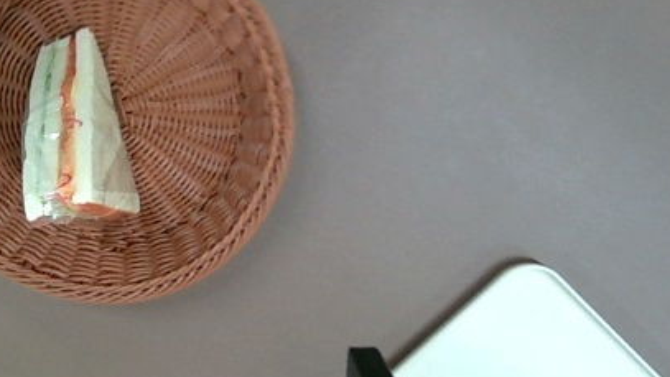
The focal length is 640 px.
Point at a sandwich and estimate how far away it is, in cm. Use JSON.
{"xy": [79, 139], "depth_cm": 44.7}
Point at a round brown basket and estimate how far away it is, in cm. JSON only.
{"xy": [208, 22], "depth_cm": 50.9}
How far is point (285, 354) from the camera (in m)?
0.572
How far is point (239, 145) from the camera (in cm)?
52.6
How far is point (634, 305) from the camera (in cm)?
55.6
